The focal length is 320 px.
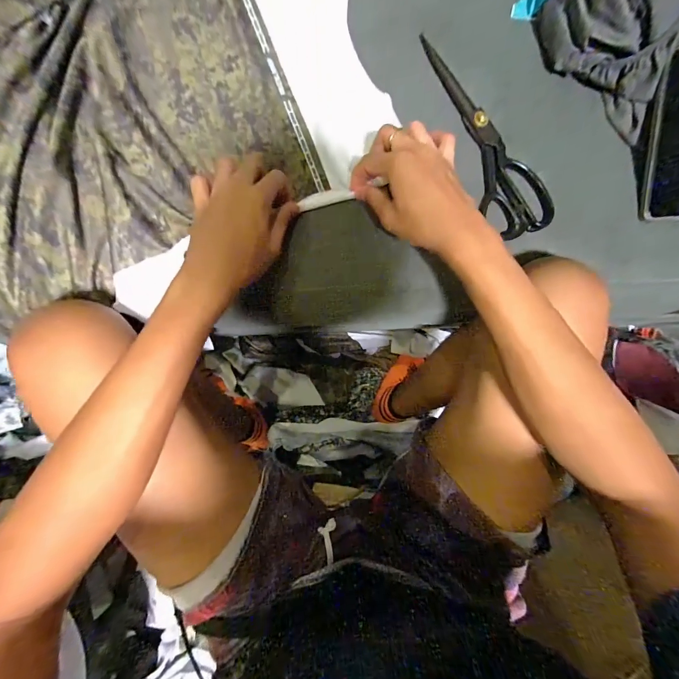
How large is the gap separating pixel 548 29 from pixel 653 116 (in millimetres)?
147

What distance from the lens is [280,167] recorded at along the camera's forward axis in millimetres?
335

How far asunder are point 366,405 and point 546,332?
435 millimetres

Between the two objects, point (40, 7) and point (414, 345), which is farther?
point (414, 345)

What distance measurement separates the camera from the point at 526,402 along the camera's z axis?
0.896 feet

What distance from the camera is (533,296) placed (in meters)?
0.262

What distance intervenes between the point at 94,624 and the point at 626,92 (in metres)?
1.024

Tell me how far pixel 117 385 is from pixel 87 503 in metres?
0.080

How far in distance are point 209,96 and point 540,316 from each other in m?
0.383

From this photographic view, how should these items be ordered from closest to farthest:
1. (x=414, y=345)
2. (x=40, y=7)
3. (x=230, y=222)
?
(x=230, y=222) → (x=40, y=7) → (x=414, y=345)

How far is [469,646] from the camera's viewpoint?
34.1 centimetres

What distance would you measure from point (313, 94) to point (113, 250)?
0.259 metres

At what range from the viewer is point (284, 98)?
33.9 cm

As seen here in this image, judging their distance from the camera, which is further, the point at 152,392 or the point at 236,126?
the point at 236,126

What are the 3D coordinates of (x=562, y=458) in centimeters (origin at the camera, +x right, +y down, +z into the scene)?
(18.4, 9.8, 26.6)

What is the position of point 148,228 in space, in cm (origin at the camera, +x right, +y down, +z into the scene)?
(-18.3, -10.6, 30.9)

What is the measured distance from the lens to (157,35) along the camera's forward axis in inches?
13.06

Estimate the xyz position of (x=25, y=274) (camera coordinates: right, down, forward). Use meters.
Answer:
(-0.296, -0.061, 0.305)

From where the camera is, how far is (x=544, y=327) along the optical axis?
26.1cm

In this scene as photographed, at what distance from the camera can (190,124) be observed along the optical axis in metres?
0.327

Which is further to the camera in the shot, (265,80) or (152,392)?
(265,80)

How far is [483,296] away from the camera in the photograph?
0.267 metres

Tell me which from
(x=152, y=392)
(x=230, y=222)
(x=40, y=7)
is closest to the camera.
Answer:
(x=152, y=392)
